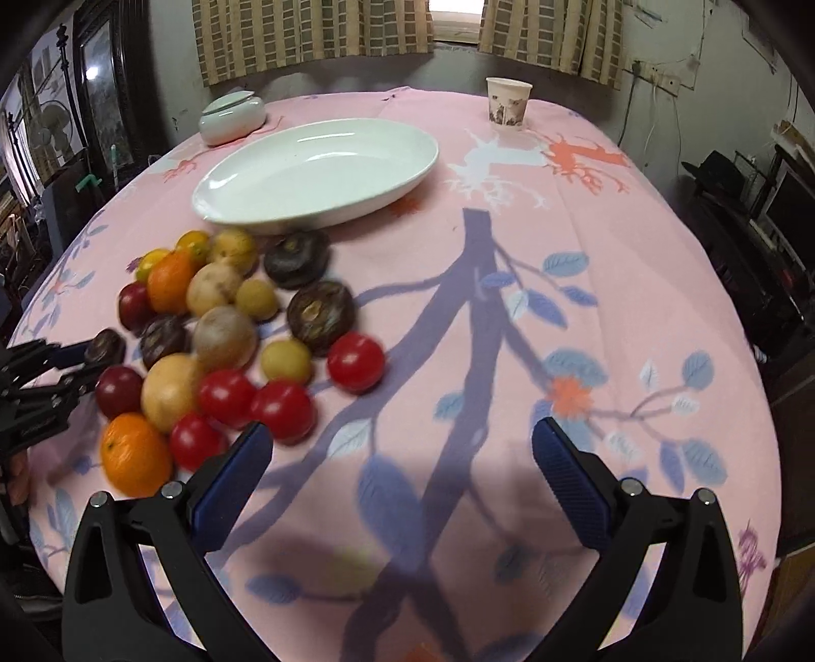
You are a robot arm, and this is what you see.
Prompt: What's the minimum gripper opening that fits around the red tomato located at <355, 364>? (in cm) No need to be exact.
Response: 3

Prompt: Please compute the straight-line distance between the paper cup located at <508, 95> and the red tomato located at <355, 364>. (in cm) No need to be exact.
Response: 45

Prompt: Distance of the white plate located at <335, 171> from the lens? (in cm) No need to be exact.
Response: 30

